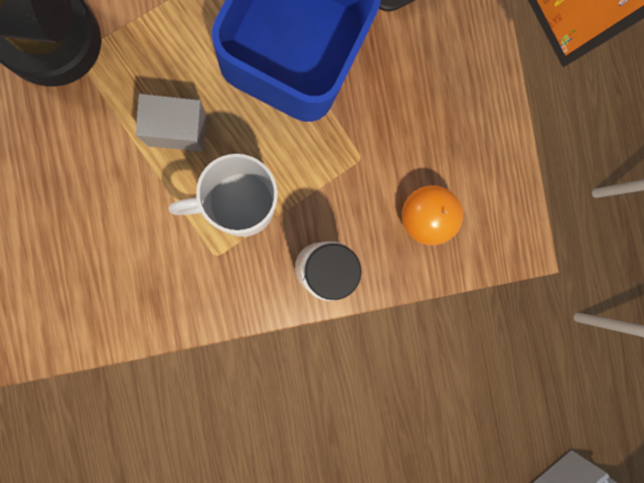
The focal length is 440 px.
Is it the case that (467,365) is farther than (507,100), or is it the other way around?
(467,365)

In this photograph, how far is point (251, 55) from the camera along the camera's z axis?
55.1 cm

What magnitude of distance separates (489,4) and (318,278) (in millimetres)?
455

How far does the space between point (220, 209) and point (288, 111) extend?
0.483 ft

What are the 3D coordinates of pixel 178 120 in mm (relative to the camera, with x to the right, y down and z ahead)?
(-159, -135, 490)

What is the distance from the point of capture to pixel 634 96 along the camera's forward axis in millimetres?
1361

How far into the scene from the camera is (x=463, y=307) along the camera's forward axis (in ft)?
4.18

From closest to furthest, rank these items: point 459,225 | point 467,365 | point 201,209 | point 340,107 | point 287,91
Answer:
point 201,209 < point 287,91 < point 459,225 < point 340,107 < point 467,365

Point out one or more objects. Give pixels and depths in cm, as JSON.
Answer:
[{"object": "jar", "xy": [328, 270], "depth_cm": 44.1}, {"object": "mug", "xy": [233, 195], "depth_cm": 54.3}, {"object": "block", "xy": [171, 123], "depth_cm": 48.9}]

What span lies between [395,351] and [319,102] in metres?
0.91

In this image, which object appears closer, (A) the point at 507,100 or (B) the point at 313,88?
(B) the point at 313,88

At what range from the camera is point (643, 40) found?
1.37 meters

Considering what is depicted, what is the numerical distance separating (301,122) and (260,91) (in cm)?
6.7

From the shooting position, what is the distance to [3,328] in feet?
1.68

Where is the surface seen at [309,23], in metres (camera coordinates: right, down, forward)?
(-0.016, -0.277, 0.561)

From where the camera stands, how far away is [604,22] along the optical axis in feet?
1.28

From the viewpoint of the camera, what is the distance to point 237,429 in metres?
1.19

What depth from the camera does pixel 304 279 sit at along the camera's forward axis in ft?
1.49
